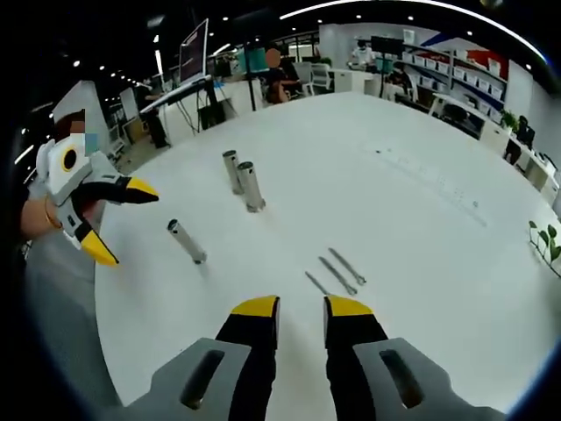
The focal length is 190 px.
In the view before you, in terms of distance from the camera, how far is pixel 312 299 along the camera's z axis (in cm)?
15.6

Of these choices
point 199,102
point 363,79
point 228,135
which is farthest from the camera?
point 363,79

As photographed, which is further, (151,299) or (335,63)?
(335,63)

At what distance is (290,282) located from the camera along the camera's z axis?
6.68 inches

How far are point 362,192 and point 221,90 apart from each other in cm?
203.5

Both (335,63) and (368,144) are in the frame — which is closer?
(368,144)

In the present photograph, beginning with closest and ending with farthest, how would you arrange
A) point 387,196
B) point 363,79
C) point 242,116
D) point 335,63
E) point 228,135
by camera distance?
point 387,196, point 228,135, point 242,116, point 363,79, point 335,63

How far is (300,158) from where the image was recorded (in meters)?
0.323

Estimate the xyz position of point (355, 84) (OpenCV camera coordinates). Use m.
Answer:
(1.160, -2.377, 2.649)

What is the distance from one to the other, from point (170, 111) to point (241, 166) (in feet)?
6.517

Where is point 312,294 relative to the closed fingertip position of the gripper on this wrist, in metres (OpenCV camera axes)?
(0.015, 0.012, 0.034)

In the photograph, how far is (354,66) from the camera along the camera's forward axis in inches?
132.13

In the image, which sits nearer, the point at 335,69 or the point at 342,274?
the point at 342,274

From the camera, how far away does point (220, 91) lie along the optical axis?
61.81 inches

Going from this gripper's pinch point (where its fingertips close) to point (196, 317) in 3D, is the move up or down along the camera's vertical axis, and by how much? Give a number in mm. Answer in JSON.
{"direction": "down", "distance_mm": 40}

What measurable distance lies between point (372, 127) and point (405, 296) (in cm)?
42.8

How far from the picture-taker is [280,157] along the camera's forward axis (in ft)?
1.085

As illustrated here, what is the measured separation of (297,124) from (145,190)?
0.402 m

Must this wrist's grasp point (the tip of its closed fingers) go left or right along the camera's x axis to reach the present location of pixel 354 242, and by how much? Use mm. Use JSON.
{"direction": "right", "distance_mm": 64}

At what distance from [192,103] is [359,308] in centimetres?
215.5

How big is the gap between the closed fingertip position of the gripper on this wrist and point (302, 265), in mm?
58

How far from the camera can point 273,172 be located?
298 millimetres

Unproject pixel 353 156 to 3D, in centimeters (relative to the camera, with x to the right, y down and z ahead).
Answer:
(11.3, -10.6, 31.6)

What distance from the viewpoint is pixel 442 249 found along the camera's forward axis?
17.0 centimetres

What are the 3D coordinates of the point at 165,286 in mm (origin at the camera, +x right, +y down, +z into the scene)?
(-149, 84, 168)

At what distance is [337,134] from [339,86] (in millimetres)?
3379

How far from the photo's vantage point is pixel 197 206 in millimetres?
258
